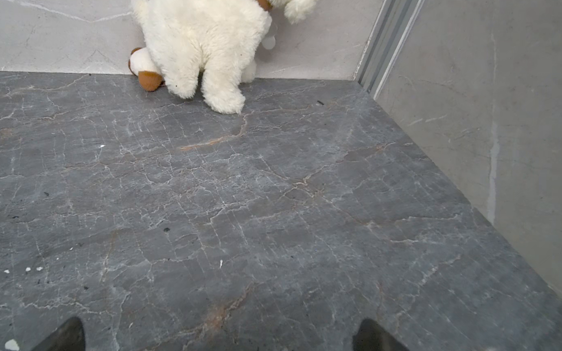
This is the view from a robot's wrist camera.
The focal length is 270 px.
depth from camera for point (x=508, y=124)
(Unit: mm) 359 millimetres
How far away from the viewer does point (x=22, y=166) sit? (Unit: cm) 21.0 centimetres
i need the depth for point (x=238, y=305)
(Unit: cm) 18.5 centimetres
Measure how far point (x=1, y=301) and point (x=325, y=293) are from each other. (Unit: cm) 21.8 centimetres
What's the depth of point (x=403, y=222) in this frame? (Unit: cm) 28.1 centimetres
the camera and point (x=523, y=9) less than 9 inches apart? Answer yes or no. No
